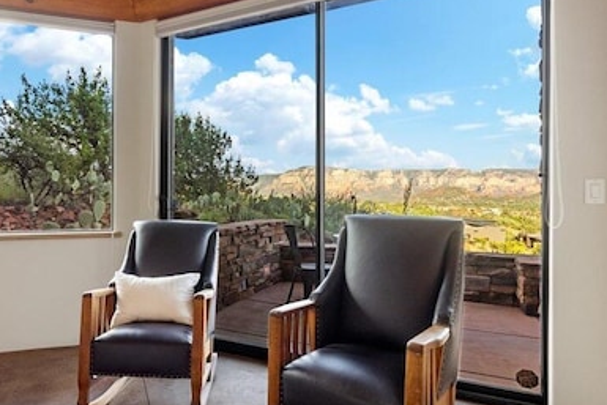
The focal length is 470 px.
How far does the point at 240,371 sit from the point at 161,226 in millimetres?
1040

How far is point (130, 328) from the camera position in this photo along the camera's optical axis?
226 centimetres

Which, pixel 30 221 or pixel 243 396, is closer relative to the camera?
pixel 243 396

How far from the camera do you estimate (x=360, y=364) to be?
5.97ft

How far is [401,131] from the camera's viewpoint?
3.00 m

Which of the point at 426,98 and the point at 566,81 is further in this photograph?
the point at 426,98

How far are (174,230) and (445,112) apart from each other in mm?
1783

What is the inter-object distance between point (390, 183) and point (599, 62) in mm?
1158

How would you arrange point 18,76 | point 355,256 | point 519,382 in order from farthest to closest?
point 18,76
point 519,382
point 355,256

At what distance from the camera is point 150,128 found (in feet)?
11.3

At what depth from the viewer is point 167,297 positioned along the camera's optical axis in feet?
7.95

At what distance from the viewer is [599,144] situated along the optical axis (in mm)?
2354

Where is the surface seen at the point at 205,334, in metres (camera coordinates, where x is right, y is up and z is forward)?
(-0.50, -0.66, 2.30)

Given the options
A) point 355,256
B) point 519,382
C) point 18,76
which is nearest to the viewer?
point 355,256

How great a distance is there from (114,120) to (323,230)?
180 cm

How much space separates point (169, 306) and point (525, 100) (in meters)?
2.18

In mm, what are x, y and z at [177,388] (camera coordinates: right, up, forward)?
(-729, -1064, 2615)

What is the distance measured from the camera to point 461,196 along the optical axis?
290 centimetres

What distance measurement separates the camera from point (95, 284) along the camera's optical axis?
10.9 feet

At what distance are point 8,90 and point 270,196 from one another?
2.06 meters

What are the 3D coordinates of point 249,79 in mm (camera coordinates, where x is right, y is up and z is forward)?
(-390, 866, 3272)

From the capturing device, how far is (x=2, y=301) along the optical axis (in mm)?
3031

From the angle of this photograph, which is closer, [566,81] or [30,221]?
[566,81]
